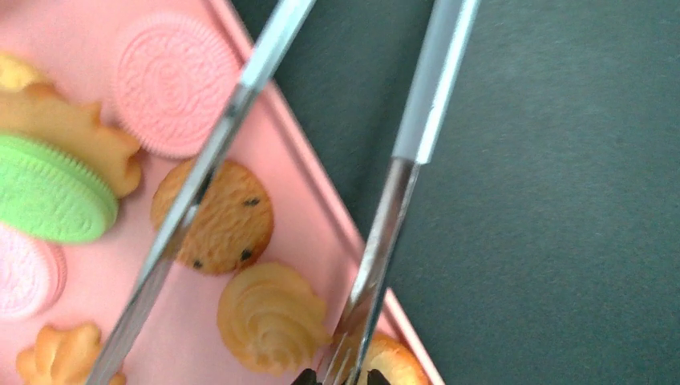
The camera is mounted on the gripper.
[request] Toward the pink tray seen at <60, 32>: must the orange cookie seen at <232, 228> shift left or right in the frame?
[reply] left
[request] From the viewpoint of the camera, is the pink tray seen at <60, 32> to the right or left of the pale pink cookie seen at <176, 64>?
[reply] left
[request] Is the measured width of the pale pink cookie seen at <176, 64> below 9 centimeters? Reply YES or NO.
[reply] YES
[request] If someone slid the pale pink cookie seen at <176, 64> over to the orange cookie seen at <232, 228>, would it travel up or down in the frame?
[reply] down
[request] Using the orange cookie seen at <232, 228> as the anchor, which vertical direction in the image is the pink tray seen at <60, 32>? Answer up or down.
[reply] up
